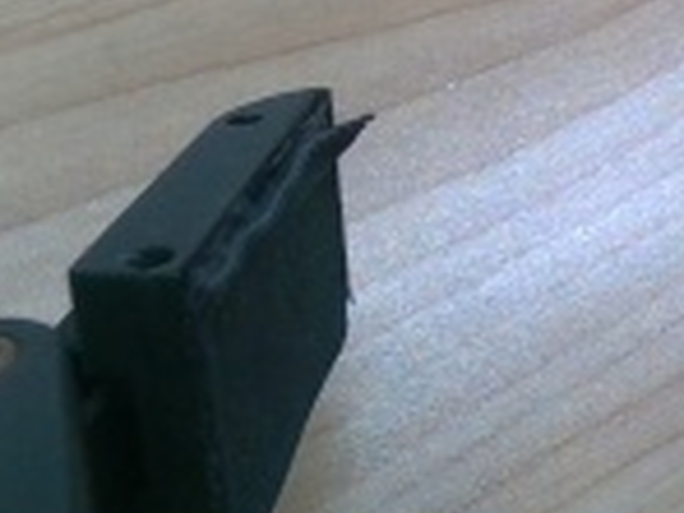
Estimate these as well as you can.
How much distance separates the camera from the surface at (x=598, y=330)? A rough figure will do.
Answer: 13 cm
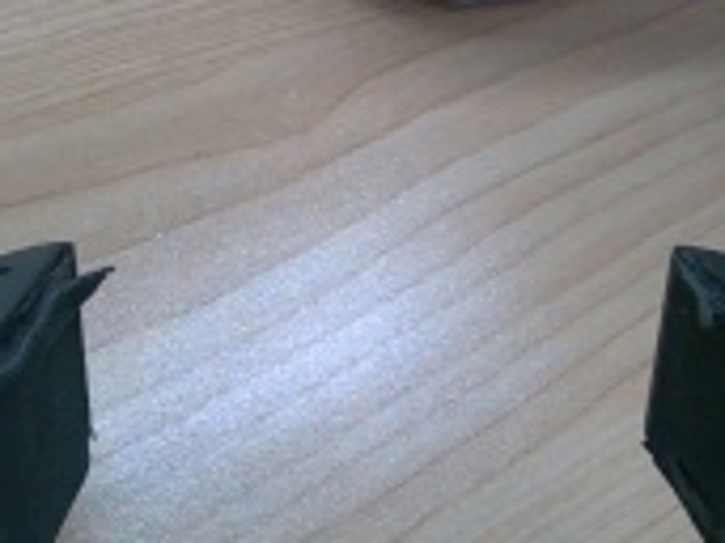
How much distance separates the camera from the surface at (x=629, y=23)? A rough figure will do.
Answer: 20 cm
